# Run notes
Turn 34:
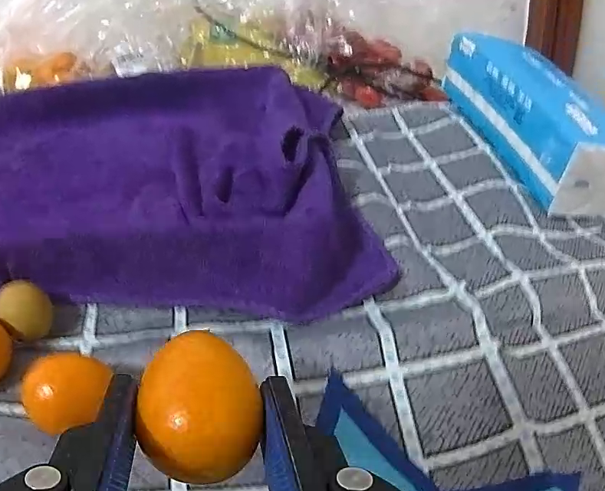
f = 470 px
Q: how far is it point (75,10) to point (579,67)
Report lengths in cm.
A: 59.1
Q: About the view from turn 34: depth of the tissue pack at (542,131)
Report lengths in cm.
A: 26.3
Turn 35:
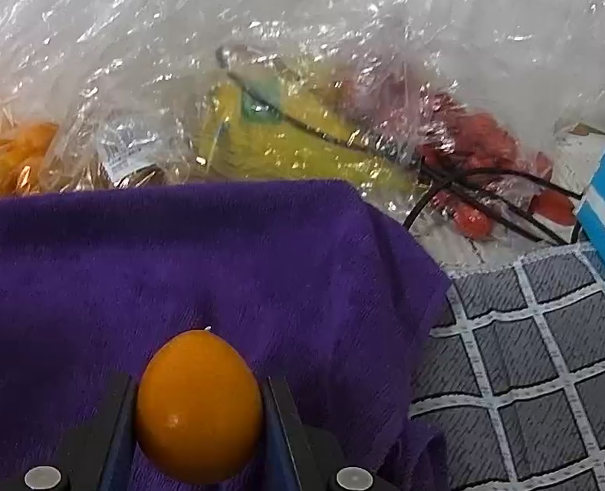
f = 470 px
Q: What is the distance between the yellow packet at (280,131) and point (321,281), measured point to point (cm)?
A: 10.1
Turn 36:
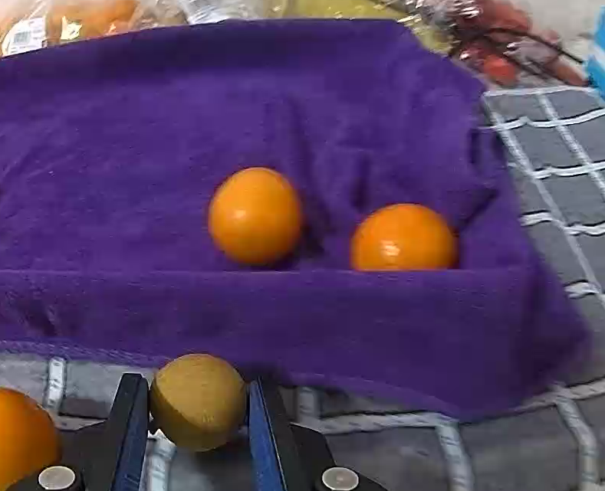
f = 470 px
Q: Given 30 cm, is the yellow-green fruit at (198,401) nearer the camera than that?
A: Yes.
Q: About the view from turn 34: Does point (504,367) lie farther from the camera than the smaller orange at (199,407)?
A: Yes.
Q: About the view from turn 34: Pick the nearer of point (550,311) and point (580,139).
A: point (550,311)
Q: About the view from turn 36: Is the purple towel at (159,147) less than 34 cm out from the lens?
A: Yes.
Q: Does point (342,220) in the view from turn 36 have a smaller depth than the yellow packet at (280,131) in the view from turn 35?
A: Yes.
